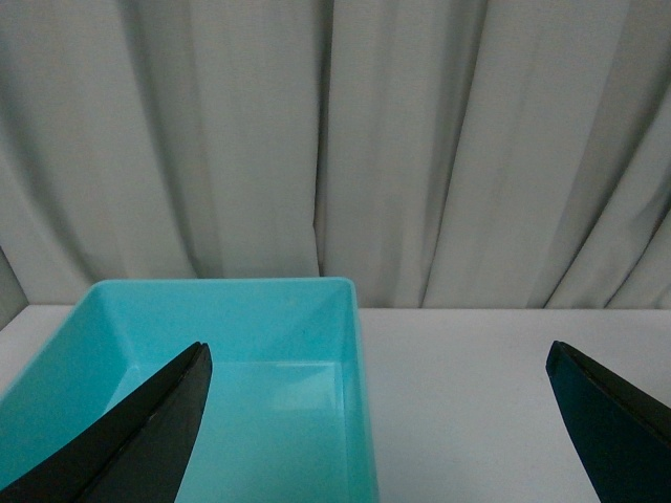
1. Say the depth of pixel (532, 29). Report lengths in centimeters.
33.3cm
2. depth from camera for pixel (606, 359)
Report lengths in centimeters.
45.1cm
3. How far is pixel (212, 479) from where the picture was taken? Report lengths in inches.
13.1in
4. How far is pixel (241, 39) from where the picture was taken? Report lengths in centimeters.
33.7cm
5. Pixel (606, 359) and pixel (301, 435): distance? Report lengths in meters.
0.339m
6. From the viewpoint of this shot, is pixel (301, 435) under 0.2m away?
no
